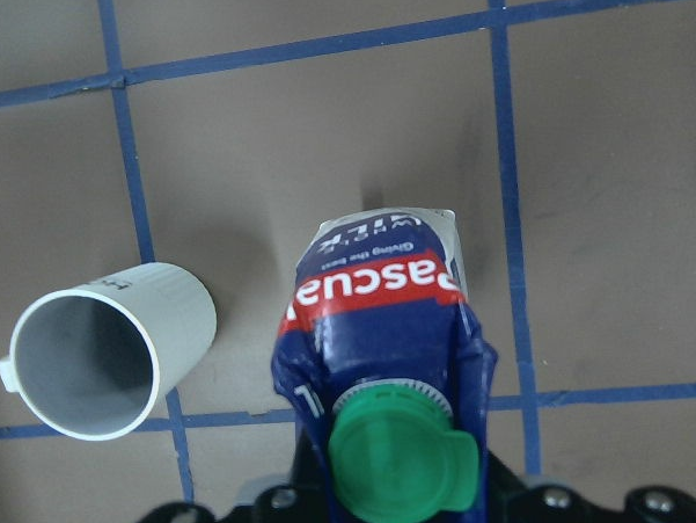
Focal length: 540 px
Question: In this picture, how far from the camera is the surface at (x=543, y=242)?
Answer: 32.9 centimeters.

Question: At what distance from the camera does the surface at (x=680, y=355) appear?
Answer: 33.2 centimeters.

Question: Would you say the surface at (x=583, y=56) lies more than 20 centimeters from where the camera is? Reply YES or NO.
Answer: YES.

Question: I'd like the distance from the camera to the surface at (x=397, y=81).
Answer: 32.1 centimeters.

